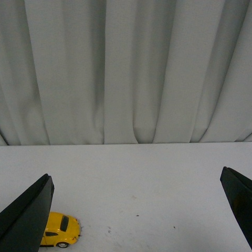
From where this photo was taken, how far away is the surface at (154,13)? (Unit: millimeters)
roughly 380 mm
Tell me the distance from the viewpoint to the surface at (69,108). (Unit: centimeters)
roughly 47.6 cm
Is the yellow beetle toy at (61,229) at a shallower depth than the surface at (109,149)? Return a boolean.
true
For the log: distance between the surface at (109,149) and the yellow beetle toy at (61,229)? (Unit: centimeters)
roughly 26.2 cm
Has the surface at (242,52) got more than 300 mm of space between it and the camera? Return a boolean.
true
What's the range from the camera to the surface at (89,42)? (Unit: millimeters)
roughly 399 mm
